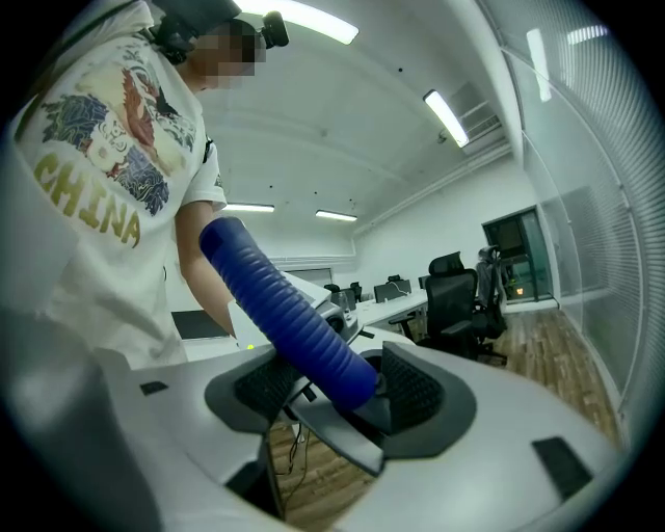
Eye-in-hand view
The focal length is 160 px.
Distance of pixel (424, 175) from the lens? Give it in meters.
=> approximately 3.29 m
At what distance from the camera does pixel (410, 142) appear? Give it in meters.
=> approximately 2.49 m
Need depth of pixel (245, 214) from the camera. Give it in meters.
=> approximately 3.83 m
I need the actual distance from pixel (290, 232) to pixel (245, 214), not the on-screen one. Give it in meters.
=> approximately 1.36 m
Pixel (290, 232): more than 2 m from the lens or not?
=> yep
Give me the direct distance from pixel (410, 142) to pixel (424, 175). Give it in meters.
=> approximately 1.08 m
